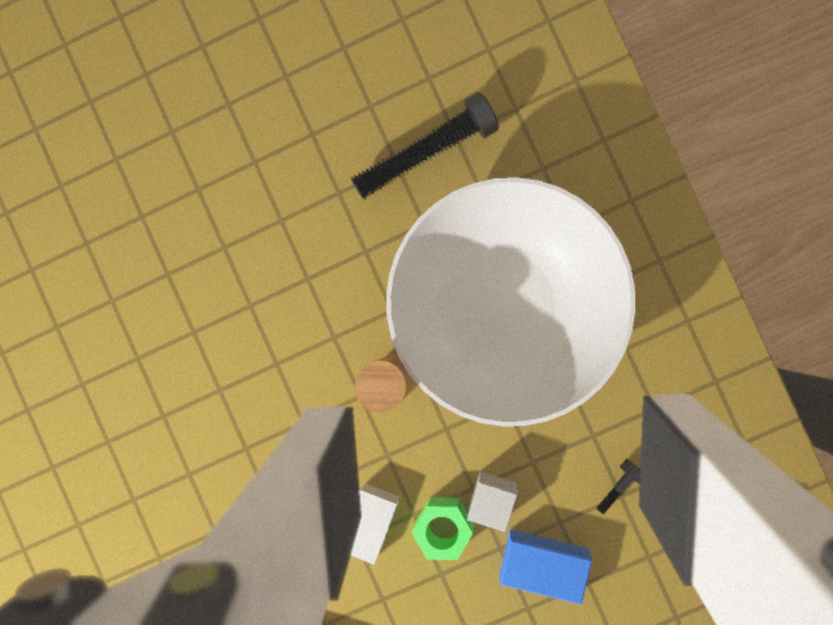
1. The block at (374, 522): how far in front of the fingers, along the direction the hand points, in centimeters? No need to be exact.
About 27 centimeters along the axis.
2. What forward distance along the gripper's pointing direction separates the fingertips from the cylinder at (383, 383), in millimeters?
247 millimeters or so.
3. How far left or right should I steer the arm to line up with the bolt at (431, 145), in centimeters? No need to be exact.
It comes to 3 centimeters to the left.
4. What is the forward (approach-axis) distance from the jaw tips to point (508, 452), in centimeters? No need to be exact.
Estimated 29 centimeters.
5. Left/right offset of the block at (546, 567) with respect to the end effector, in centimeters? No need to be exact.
Something like 5 centimeters to the right.
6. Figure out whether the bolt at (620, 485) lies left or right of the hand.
Right, as far as I can tell.
